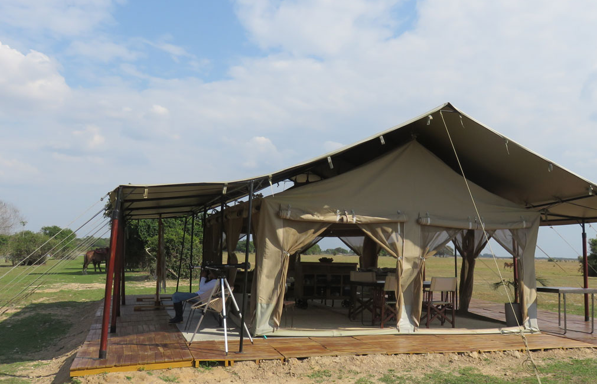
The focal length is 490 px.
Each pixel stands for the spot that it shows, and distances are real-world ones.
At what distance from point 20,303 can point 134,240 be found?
8.13 m

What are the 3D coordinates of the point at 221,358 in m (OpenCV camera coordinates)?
(-0.84, 1.82, 5.30)

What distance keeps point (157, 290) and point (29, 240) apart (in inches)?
873

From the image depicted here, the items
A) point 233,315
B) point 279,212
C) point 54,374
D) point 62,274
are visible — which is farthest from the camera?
point 62,274

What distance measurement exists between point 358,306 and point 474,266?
2.49 meters

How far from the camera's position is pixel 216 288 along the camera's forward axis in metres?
6.25

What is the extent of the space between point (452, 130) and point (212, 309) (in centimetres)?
421

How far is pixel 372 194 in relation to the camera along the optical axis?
706 cm

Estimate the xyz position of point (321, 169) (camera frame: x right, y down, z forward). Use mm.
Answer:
(434, -411, 9002)

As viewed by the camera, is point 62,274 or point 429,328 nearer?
point 429,328

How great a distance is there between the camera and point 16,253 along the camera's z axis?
2736cm

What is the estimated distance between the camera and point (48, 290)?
15152 mm

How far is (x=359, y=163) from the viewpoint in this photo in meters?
8.94

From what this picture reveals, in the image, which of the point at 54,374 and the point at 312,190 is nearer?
the point at 54,374

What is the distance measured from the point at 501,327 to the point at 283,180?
427cm

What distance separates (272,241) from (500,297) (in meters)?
10.0

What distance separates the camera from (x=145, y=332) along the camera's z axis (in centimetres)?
697

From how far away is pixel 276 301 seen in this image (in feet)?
21.6

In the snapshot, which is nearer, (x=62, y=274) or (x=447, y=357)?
(x=447, y=357)

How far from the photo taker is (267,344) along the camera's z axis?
6064 millimetres

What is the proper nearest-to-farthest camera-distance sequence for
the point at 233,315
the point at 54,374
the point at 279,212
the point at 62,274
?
the point at 54,374, the point at 279,212, the point at 233,315, the point at 62,274

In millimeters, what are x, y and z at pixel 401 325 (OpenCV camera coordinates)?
(1501, 1953, 6931)

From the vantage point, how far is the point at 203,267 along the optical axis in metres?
9.81
